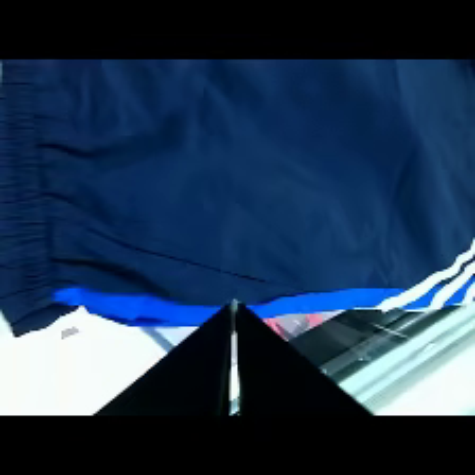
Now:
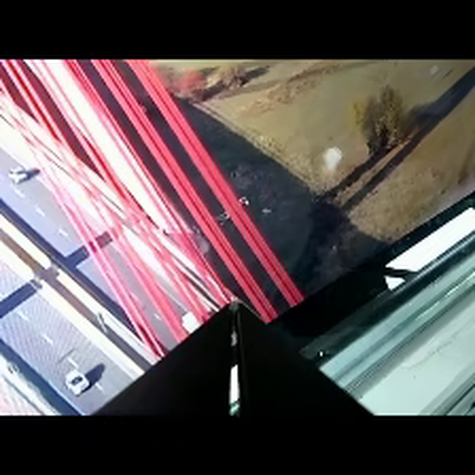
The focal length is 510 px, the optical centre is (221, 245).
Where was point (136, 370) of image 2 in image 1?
hidden
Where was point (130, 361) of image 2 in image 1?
hidden
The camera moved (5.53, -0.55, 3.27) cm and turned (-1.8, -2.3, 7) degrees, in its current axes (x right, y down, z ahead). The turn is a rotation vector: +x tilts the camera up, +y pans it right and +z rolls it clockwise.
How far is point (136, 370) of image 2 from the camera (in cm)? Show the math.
Match in image 1: hidden, so can't triangulate
Depth by eye ≈ 33.3 cm
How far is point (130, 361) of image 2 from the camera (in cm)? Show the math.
Match in image 1: hidden, so can't triangulate
Depth by eye ≈ 33.0 cm
